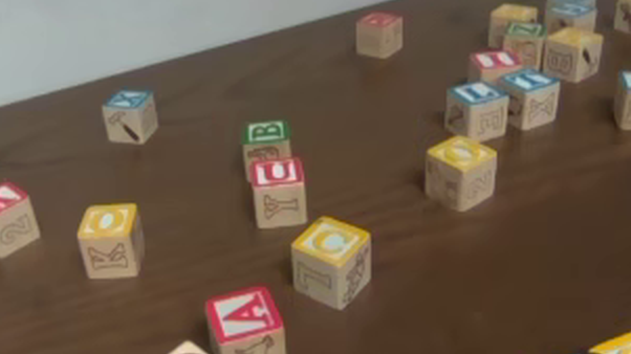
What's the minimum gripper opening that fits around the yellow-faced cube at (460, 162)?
The yellow-faced cube at (460, 162) is approximately 37 millimetres in width.
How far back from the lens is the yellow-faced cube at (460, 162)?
The yellow-faced cube at (460, 162) lies at roughly 389 millimetres from the camera.
